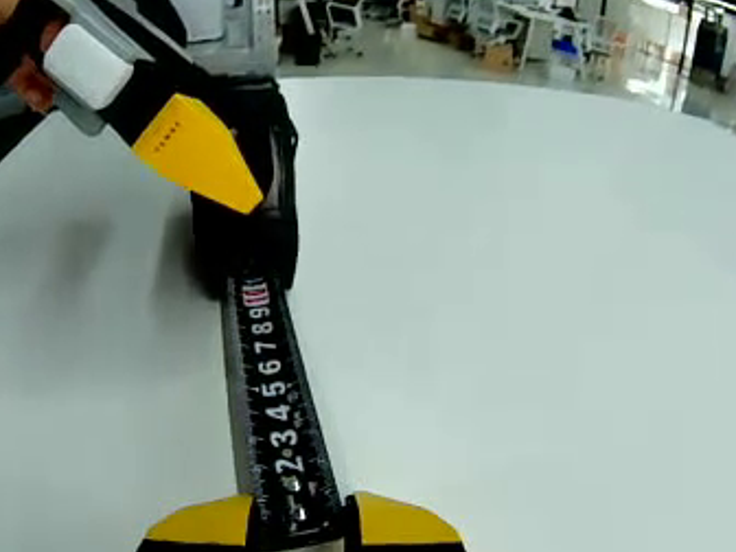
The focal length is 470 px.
- How much more depth does the surface at 345,16 have than the surface at 338,213 (cm)?
- ~391.1 centimetres
- What depth would a depth sensor at the camera report for the surface at 524,38 (cm)?
- ~407.8 centimetres
- Say the depth of the surface at 570,73. Answer in cm.
- ~416.2 centimetres
